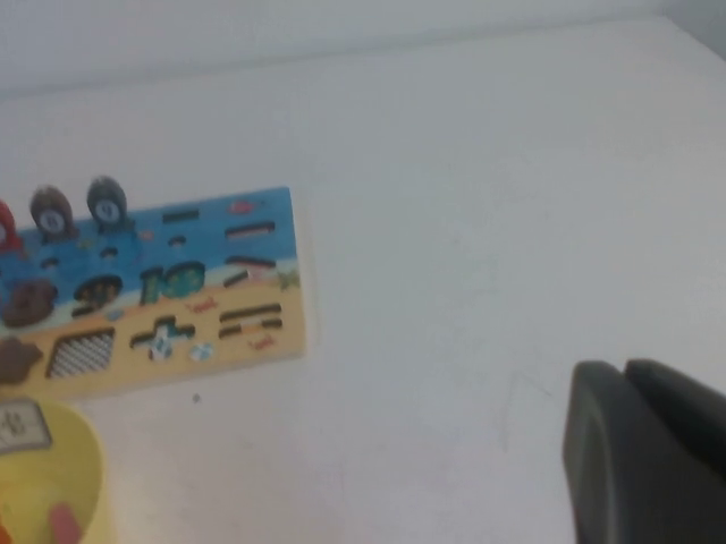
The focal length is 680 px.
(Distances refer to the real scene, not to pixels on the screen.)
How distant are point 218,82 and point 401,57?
0.193 meters

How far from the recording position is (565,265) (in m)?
0.387

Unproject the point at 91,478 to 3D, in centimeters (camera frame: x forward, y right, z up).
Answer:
(27.8, -10.6, -8.0)

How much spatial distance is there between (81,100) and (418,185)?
1.437 feet

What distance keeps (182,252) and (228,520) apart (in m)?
0.216

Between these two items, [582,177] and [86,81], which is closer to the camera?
[582,177]

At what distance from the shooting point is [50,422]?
0.959ft

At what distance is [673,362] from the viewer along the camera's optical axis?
12.52 inches

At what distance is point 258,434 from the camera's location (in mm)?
321

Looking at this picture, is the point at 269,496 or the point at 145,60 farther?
the point at 145,60

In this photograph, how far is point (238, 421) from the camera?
0.330 meters

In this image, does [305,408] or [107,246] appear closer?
[305,408]

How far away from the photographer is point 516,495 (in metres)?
0.275

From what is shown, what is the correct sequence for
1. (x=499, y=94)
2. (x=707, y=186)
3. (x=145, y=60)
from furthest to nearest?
1. (x=145, y=60)
2. (x=499, y=94)
3. (x=707, y=186)

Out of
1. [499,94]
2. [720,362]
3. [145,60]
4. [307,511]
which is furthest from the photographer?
[145,60]

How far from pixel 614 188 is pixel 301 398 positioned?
25.2 cm

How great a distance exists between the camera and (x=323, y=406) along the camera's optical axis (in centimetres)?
32.9

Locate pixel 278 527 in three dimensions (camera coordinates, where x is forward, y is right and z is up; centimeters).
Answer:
(28.0, -3.1, -10.1)

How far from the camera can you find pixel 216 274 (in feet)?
1.402

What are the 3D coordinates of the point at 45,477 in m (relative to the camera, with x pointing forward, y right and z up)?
(0.303, -0.135, -0.087)

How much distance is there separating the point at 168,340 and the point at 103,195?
0.146 meters

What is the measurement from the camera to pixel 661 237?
1.299 feet

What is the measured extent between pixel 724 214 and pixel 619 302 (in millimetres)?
105
